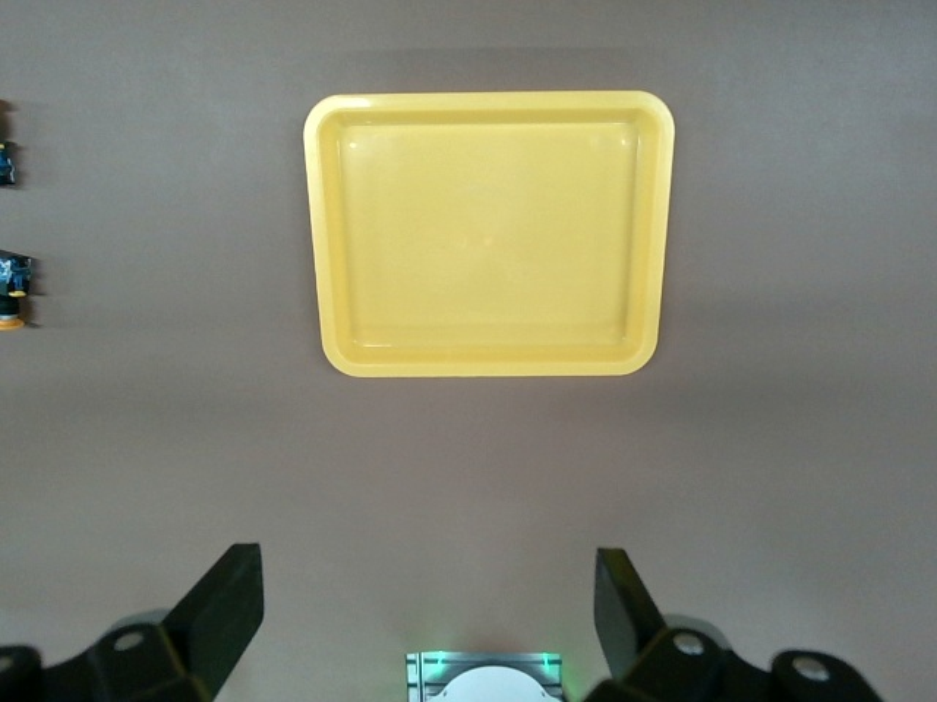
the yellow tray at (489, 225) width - 33 cm.
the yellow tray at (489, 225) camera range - 56 cm.
